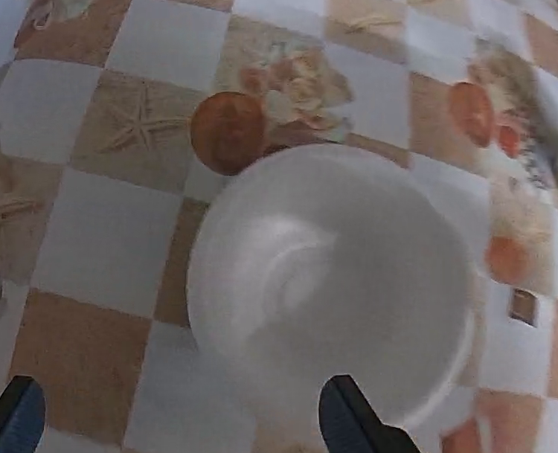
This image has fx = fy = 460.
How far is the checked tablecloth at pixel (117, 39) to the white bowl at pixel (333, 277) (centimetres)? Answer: 18.1 centimeters.
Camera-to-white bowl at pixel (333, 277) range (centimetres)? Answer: 22.9 centimeters.
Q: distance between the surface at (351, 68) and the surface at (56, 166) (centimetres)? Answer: 18.1 centimeters.
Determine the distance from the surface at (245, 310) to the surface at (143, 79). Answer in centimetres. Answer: 13.7 centimeters.
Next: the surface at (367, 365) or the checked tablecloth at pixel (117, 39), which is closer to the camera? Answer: The surface at (367, 365).
